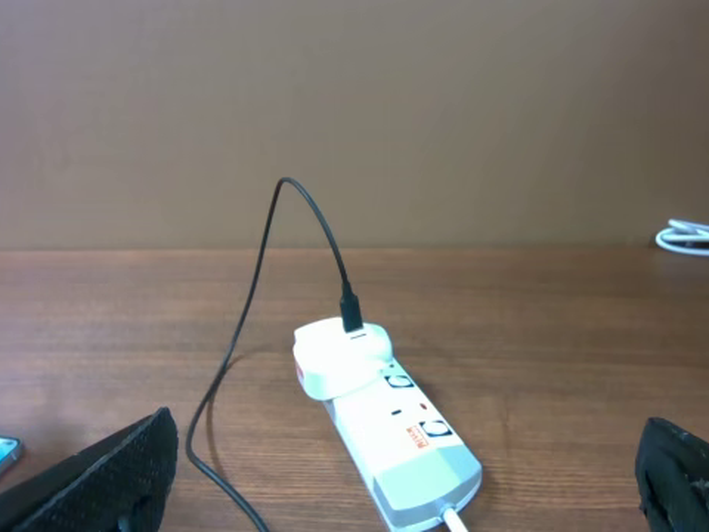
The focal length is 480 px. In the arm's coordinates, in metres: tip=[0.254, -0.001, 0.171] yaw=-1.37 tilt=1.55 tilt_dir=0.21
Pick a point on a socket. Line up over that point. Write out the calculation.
Socket: at (390, 436)
Going straight down, the gripper lands: below the image
Offset right in the image ≈ -0.015 m
Offset up in the image ≈ 0.157 m
Image right, in the arm's axes = (cos(yaw), sin(yaw)) = (cos(-1.37), sin(-1.37)) = (0.199, -0.980)
Image up, in the arm's axes = (-sin(yaw), cos(yaw)) = (0.980, 0.199)
Move = offset right × image right + offset up × image up = -0.015 × (0.199, -0.980) + 0.157 × (0.980, 0.199) = (0.151, 0.046) m
New position = tip + move = (0.254, -0.001) + (0.151, 0.046) = (0.405, 0.045) m
Distance to move = √(0.151² + 0.046²) = 0.158 m
Lined up before the move (within 0.02 m)? 0.158 ≥ 0.02, so no
